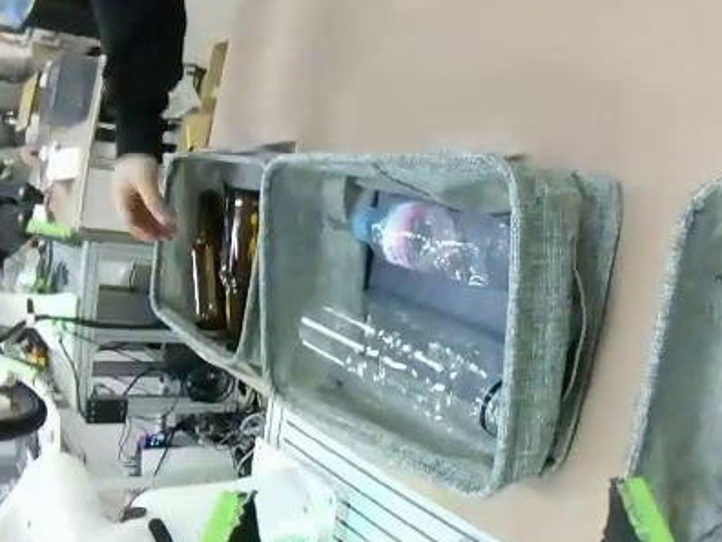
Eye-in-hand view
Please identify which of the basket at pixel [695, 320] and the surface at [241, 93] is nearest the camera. the basket at pixel [695, 320]
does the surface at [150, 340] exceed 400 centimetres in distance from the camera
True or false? false
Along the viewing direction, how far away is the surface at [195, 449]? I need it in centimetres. 248.7 centimetres
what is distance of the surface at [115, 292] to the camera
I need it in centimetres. 275.9 centimetres
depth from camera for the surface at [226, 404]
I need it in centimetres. 242.9 centimetres
